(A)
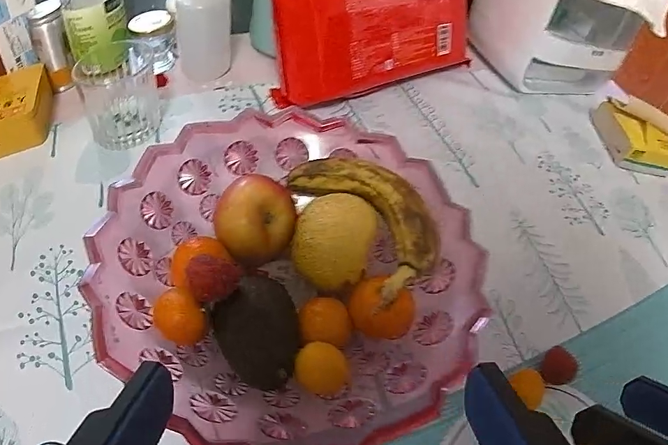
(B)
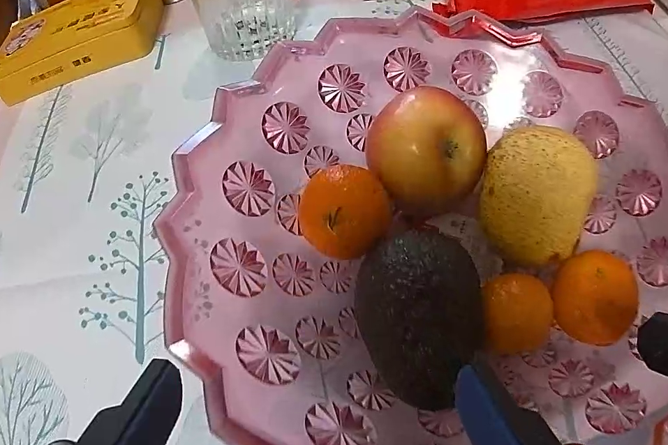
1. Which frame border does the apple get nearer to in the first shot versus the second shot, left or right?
Left.
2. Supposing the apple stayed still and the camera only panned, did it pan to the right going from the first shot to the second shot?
No.
